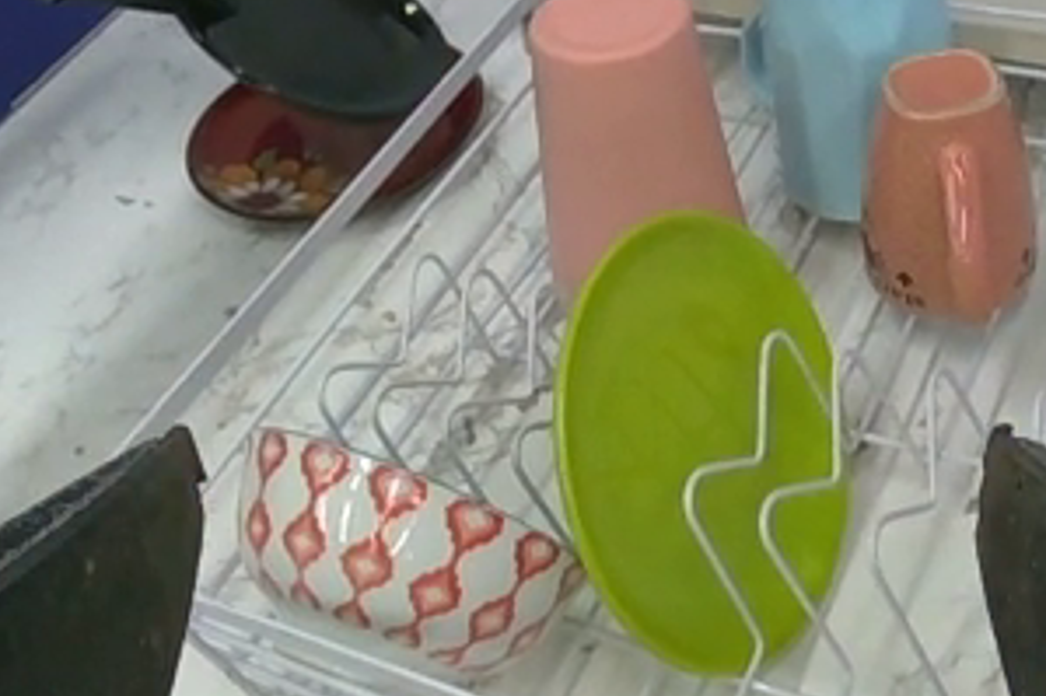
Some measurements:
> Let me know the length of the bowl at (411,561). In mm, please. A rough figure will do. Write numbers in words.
ninety-eight millimetres
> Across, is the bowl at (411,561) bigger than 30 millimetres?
yes
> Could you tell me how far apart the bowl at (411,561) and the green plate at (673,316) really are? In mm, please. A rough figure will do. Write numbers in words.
one hundred nineteen millimetres
